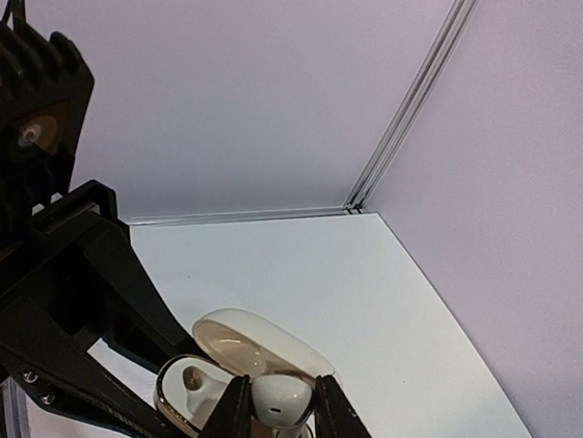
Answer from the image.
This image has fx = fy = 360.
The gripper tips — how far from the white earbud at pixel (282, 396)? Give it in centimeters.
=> 0.7
